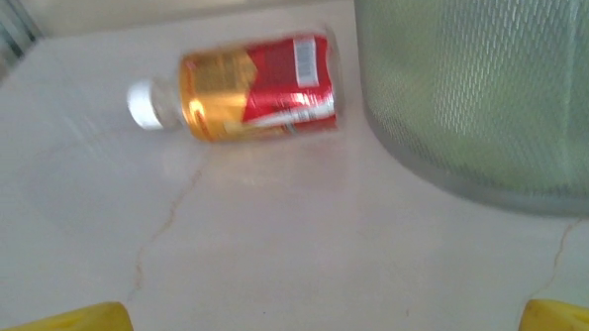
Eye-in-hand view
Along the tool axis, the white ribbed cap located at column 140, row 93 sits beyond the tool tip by 7 in.
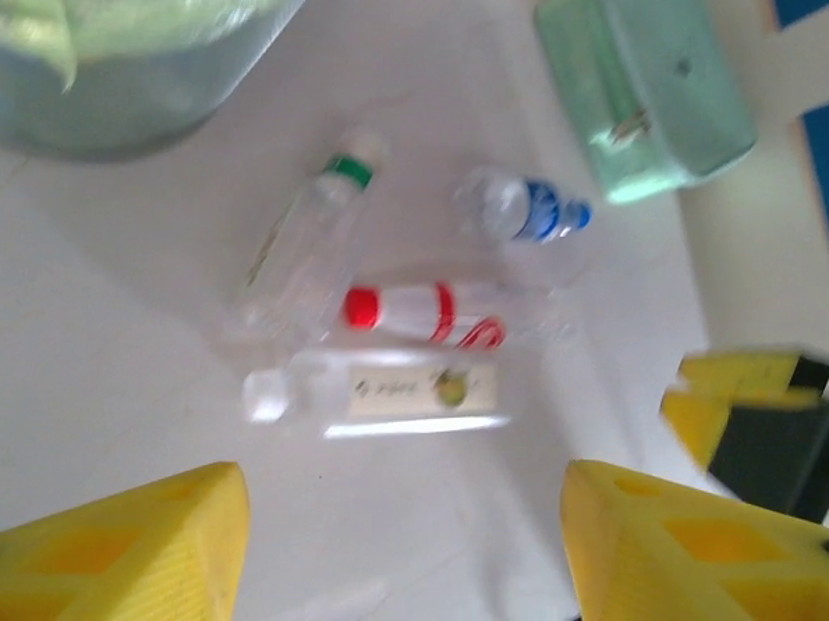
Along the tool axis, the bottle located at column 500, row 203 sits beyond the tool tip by 15 in.
